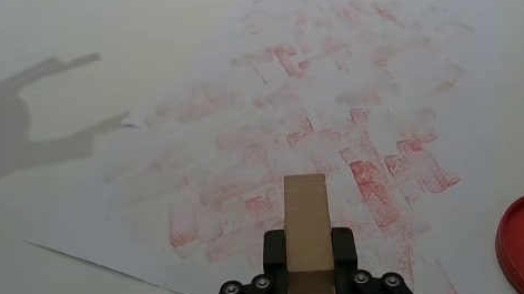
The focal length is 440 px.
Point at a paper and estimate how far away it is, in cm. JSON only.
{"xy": [356, 87], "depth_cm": 28.2}
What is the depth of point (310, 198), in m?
0.173
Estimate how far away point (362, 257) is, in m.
0.192
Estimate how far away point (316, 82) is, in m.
0.287
